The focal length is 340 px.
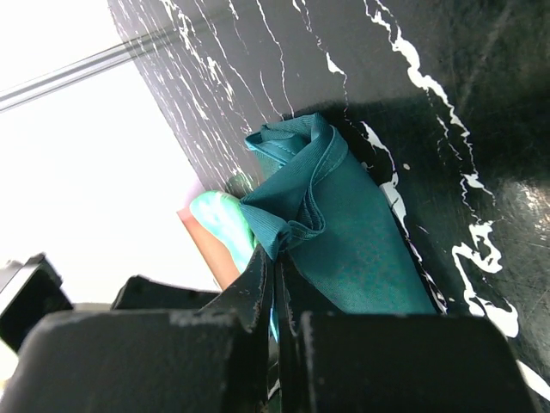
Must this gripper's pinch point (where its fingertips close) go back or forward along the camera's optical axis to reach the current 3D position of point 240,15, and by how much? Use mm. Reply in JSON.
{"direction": "forward", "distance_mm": 37}

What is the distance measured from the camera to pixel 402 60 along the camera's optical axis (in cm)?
10.6

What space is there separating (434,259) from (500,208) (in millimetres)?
49

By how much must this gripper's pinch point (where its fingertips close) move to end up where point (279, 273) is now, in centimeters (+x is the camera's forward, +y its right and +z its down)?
(-3.9, 0.2, 0.1)

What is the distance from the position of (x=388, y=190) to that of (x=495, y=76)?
71 millimetres

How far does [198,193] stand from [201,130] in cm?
39.6

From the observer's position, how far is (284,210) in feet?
0.452

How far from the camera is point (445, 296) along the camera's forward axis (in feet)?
0.499

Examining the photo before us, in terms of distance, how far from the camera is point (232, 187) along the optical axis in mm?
472

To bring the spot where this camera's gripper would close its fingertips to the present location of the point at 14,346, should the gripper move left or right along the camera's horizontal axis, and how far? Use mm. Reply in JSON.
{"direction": "left", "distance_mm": 121}

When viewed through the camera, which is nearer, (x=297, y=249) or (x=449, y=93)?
(x=449, y=93)

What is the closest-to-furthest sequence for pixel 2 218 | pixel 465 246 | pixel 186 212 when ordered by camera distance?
pixel 465 246
pixel 186 212
pixel 2 218

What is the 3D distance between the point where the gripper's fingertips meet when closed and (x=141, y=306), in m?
0.089

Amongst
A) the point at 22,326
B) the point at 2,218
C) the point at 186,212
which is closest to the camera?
the point at 22,326

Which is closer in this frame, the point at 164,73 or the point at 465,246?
the point at 465,246

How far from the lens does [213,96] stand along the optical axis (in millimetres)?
320

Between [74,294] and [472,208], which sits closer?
[472,208]

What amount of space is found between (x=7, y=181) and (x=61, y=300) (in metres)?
0.726

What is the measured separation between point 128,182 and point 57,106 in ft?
0.739

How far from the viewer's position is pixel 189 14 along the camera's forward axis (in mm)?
260

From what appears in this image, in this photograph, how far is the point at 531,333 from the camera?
0.384 feet

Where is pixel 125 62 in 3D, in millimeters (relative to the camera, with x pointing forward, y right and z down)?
(783, -358, -347)

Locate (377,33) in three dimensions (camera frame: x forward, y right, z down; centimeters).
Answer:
(10.9, 3.2, -5.7)

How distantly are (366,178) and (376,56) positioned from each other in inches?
2.08

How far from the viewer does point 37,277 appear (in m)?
0.168

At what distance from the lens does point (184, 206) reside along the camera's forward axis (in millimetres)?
829

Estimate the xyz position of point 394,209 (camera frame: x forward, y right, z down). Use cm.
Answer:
(15.2, 5.2, 0.0)
